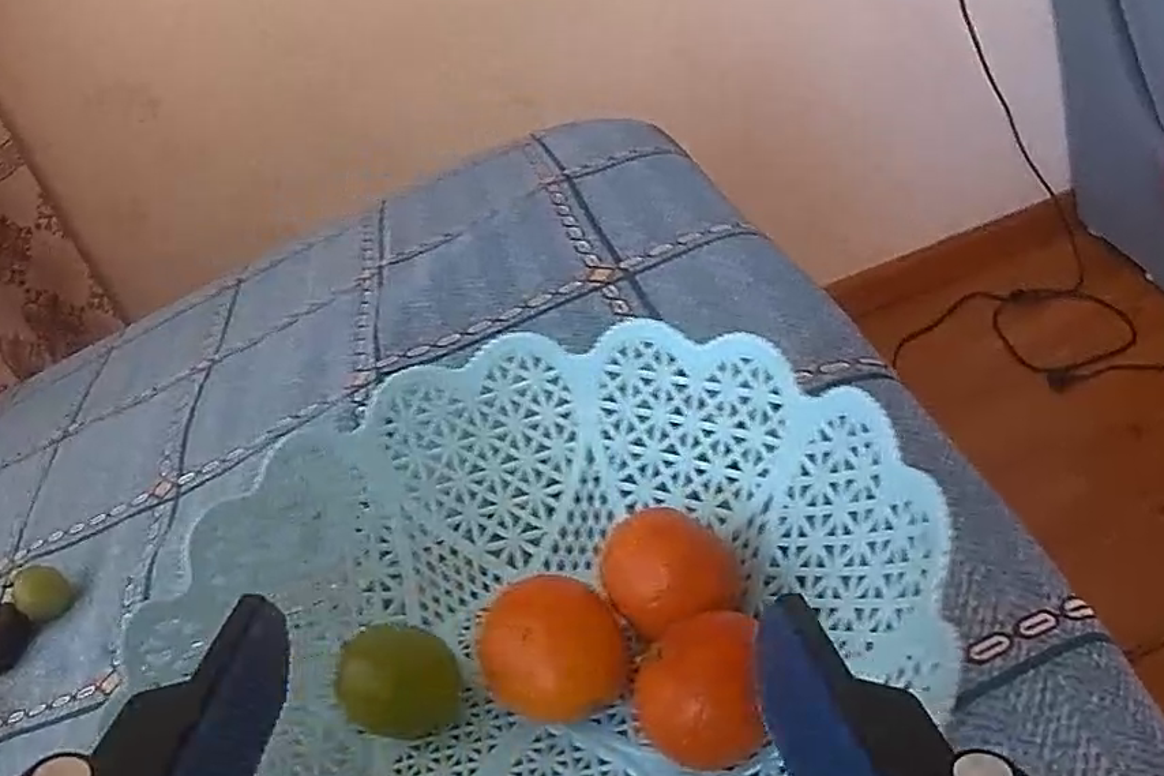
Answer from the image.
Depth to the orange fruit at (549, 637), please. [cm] ~20.1 centimetres
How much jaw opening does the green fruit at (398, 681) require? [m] ~0.034 metres
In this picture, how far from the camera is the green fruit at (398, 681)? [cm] ~21.1 centimetres
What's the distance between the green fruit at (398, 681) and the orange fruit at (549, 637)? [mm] ~44 millimetres
